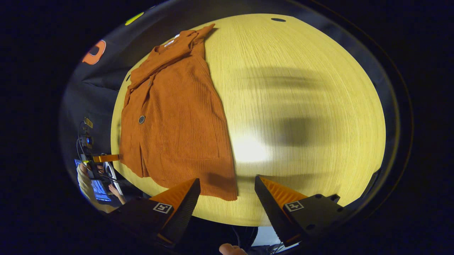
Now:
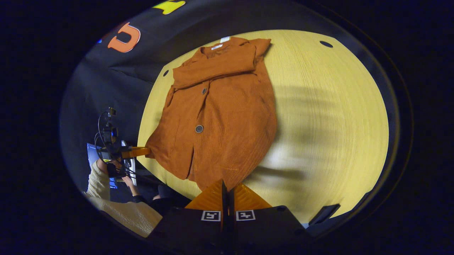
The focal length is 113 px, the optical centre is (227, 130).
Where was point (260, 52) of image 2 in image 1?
[200, 36]
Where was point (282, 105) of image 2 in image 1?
[217, 75]
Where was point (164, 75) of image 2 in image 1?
[126, 80]
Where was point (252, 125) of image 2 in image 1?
[185, 103]
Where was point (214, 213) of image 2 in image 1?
on the gripper
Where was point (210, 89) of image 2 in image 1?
[154, 80]
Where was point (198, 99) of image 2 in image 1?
[145, 92]
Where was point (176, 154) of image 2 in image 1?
[133, 152]
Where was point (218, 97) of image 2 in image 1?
[159, 86]
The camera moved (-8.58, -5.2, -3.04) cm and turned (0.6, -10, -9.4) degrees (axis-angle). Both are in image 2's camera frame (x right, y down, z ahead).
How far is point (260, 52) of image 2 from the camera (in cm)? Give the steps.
In image 1: (200, 36)
Lens distortion: too large to triangulate
Depth ≈ 24.8 cm
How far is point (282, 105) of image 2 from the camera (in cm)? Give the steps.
In image 1: (217, 75)
Lens distortion: too large to triangulate
Depth ≈ 22.4 cm
